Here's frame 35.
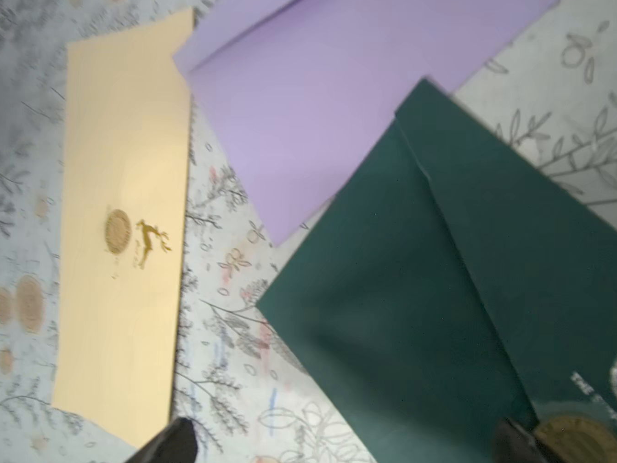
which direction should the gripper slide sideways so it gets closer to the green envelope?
right
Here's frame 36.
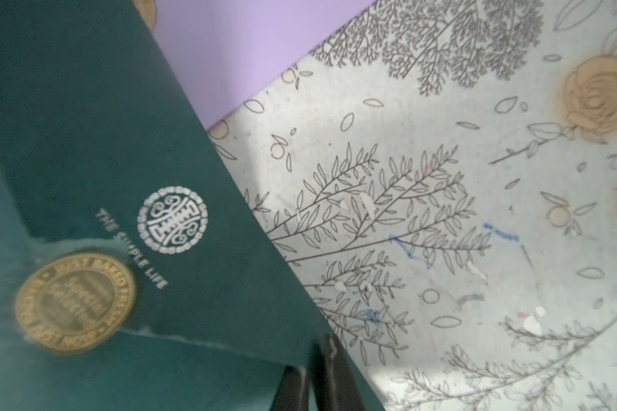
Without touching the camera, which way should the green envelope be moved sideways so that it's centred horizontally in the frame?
right
